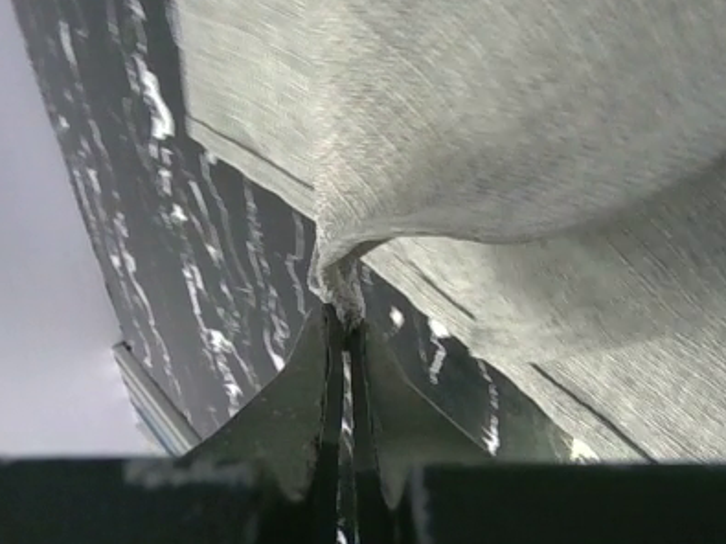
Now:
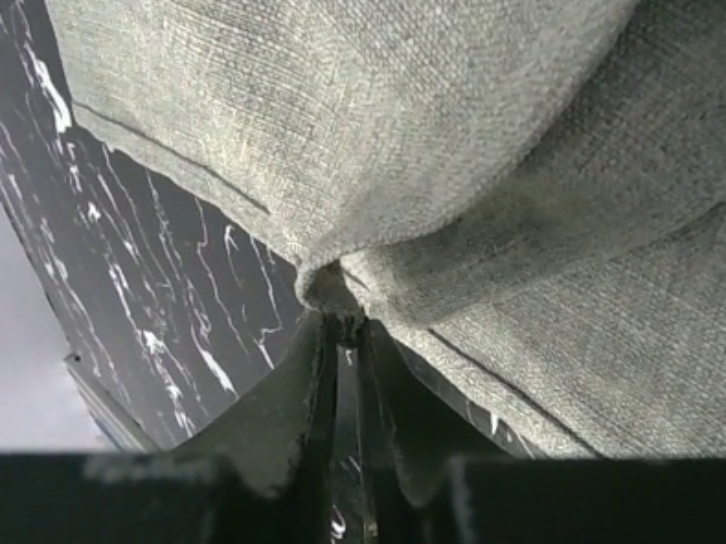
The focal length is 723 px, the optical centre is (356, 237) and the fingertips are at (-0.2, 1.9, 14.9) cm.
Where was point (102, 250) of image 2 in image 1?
[180, 250]
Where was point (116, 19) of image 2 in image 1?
[248, 50]
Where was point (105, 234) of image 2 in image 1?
[187, 236]
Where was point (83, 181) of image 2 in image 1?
[173, 185]
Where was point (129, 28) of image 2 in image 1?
[260, 59]
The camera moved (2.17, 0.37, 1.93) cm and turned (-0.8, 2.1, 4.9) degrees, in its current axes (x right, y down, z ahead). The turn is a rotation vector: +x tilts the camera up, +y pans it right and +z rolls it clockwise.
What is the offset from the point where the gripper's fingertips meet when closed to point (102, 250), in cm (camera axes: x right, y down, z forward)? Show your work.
Same point in image 1: (180, 250)
Lens distortion: small
Corrected for the turn = (180, 250) rotated by (0.8, -2.1, -4.9) degrees = (153, 256)
Disparity in x = 153 - 102 = 51 px
Pixels from centre = 153 - 356 = -203 px
Depth = (focal length * move right - pixels from centre * move ahead) / disparity = (723 * 2.17 - (-203) * 1.93) / 51 = (1568.91 - (-391.79)) / 51 = 1960.7 / 51 = 38.4 cm
Right of the camera = (x - centre x) * depth / focal length = (102 - 356) * 38.4 / 723 = -13.5 cm
Down from the camera = (y - centre y) * depth / focal length = (250 - 237) * 38.4 / 723 = 0.7 cm
From the fingertips = (right, down, depth) - fingertips = (-13.5, 0.7, 38.4) - (-0.2, 1.9, 14.9) = (-13.3, -1.2, 23.5) cm
Between the fingers? no
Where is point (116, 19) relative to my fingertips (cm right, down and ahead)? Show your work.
Same point in image 1: (248, 50)
Lens distortion: small
Corrected for the turn = (248, 50) rotated by (0.8, -2.1, -4.9) degrees = (204, 49)
Disparity in x = 204 - 116 = 88 px
Pixels from centre = 204 - 356 = -152 px
Depth = (focal length * move right - pixels from centre * move ahead) / disparity = (723 * 2.17 - (-152) * 1.93) / 88 = (1568.91 - (-293.36)) / 88 = 1862.27 / 88 = 21.2 cm
Right of the camera = (x - centre x) * depth / focal length = (116 - 356) * 21.2 / 723 = -7.0 cm
Down from the camera = (y - centre y) * depth / focal length = (19 - 237) * 21.2 / 723 = -6.4 cm
From the fingertips = (right, down, depth) - fingertips = (-7.0, -6.4, 21.2) - (-0.2, 1.9, 14.9) = (-6.8, -8.3, 6.3) cm
Between the fingers? no
